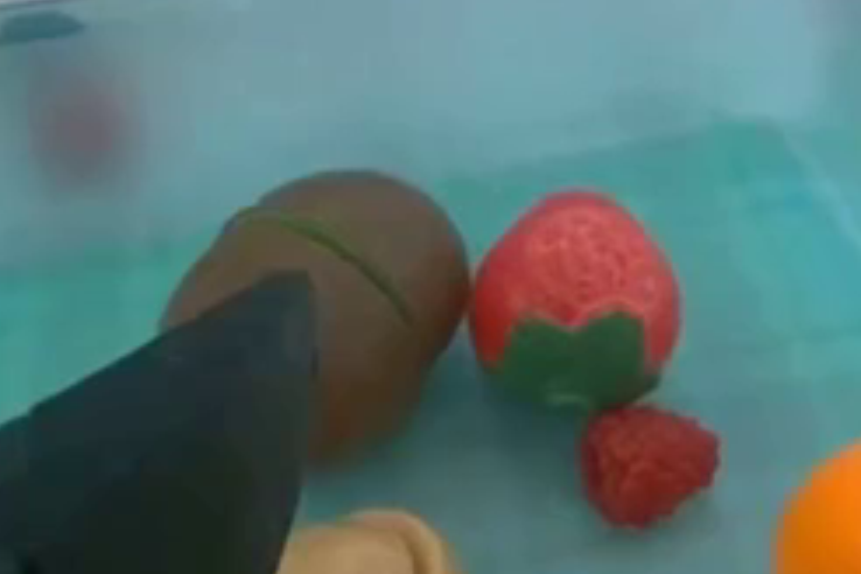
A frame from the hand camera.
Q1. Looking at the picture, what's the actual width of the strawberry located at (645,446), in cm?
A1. 2.6cm

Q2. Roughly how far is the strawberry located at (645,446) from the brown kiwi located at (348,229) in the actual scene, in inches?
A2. 2.8in

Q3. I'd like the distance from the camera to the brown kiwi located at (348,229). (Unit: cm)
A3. 22.0cm

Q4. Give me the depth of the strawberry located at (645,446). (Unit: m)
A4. 0.219m

